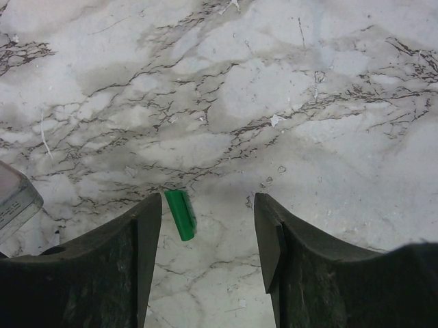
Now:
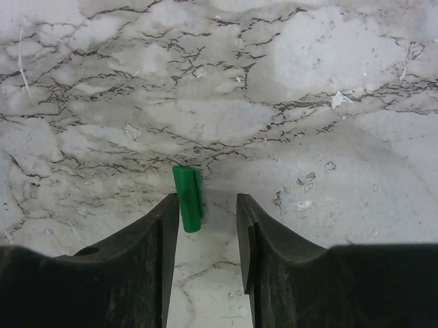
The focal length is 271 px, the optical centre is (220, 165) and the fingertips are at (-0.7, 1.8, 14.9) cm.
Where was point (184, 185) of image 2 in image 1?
[175, 204]
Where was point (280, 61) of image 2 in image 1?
[228, 101]
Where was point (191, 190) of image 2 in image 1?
[182, 207]
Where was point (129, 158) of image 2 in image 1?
[131, 192]
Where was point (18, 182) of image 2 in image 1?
[48, 227]
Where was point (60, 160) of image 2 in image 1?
[79, 204]
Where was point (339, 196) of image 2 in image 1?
[294, 191]
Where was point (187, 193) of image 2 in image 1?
[179, 210]
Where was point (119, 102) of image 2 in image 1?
[118, 151]
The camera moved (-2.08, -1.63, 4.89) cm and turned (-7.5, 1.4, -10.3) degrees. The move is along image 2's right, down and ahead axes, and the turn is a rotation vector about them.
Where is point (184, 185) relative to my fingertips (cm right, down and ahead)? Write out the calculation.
In image 1: (175, 204)
Lens distortion: small
With the camera's turn undone = (175, 204) rotated by (7.5, -1.4, 10.3) degrees = (166, 159)
Shift in y = 159 - 185 = -26 px
Pixels from centre = 159 - 165 = -6 px
Depth = (focal length · move down - pixels from centre · move ahead) / shift = (271 · (-1.63) - (-6) · 4.89) / (-26) = (-441.73 - (-29.34)) / (-26) = -412.39 / (-26) = 15.9 cm
Right of the camera = (x - centre x) · depth / focal length = (184 - 220) · 15.9 / 271 = -2.1 cm
Down from the camera = (y - centre y) · depth / focal length = (185 - 165) · 15.9 / 271 = 1.2 cm
From the fingertips = (right, down, depth) - fingertips = (-2.1, 1.2, 15.9) - (-0.7, 1.8, 14.9) = (-1.4, -0.6, 1.0) cm
Is that point where the fingertips would close? maybe
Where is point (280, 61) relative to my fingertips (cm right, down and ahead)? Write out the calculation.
In image 1: (228, 101)
Lens distortion: small
With the camera's turn undone = (228, 101) rotated by (7.5, -1.4, 10.3) degrees = (237, 64)
Shift in x = 237 - 280 = -43 px
Pixels from centre = 237 - 220 = 17 px
Depth = (focal length · move right - pixels from centre · move ahead) / shift = (271 · (-2.08) - 17 · 4.89) / (-43) = (-563.68 - 83.13) / (-43) = -646.81 / (-43) = 15.0 cm
Right of the camera = (x - centre x) · depth / focal length = (280 - 220) · 15.0 / 271 = 3.3 cm
Down from the camera = (y - centre y) · depth / focal length = (61 - 165) · 15.0 / 271 = -5.8 cm
From the fingertips = (right, down, depth) - fingertips = (3.3, -5.8, 15.0) - (-0.7, 1.8, 14.9) = (4.0, -7.6, 0.1) cm
Is that point where the fingertips would close? no
